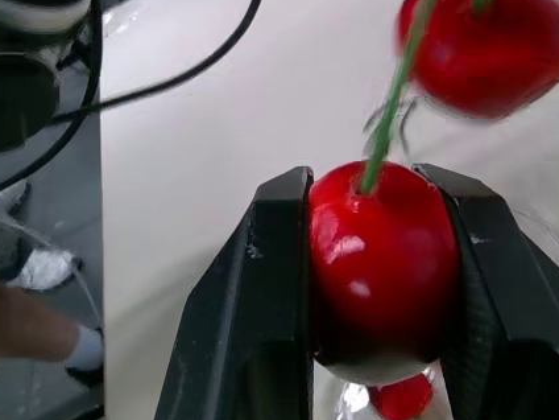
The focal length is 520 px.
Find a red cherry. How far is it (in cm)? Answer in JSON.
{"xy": [385, 258], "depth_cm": 6.9}
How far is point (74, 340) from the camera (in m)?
0.96
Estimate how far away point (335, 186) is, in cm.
7.8
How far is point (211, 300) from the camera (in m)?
0.06
